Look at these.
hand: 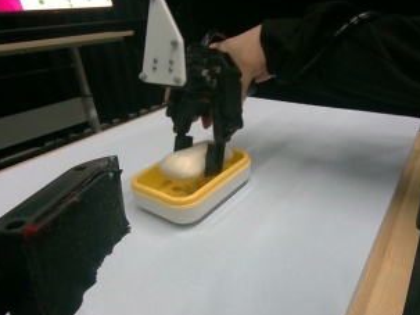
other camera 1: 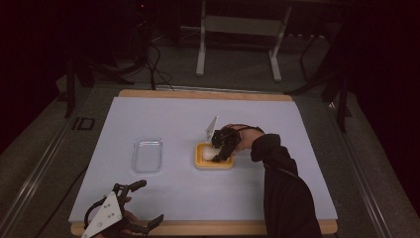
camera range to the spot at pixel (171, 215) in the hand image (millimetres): 313
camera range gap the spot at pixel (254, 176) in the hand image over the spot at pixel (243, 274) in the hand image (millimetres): 141
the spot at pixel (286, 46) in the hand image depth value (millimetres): 335
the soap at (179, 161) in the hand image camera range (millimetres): 334
